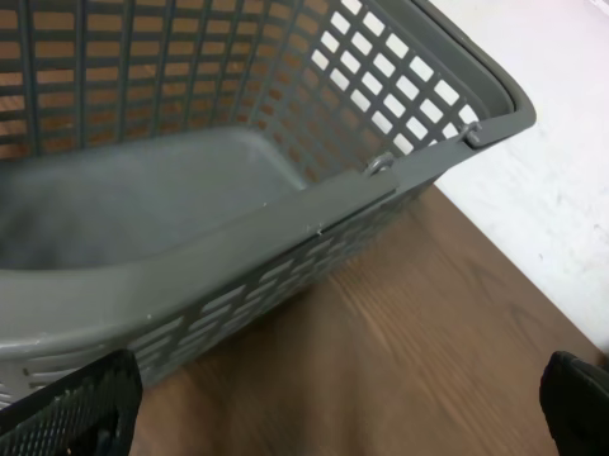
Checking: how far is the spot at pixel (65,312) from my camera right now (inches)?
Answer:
about 4.1 in
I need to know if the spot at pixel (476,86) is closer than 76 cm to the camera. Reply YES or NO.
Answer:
YES
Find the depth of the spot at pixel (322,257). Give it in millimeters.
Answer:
about 298 mm
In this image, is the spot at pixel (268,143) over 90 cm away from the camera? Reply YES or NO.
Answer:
NO
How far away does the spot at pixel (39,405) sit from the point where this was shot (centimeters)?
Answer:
about 7.1 cm
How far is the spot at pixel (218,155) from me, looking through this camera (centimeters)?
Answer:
about 49.9 cm
